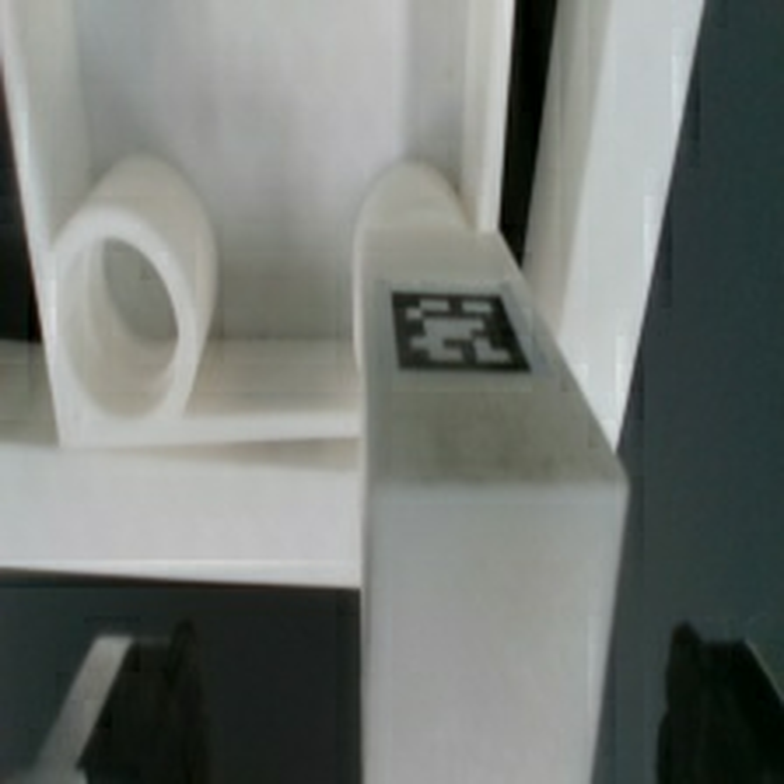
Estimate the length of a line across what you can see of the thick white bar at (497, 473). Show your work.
Physical span ≈ 3.0 cm
Endpoints: (364, 476), (619, 472)
Span in the image = √((619 - 364)² + (476 - 472)²) = 255 px
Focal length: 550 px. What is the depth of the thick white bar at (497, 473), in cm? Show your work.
Depth = focal length × physical span / span in the image = 550 × 3.0 / 255 = 6.5 cm
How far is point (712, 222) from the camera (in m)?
0.164
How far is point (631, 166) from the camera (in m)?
0.125
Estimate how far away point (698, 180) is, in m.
0.160
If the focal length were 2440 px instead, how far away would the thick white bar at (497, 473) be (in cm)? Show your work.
Depth = focal length × physical span / span in the image = 2440 × 3.0 / 255 = 28.7 cm
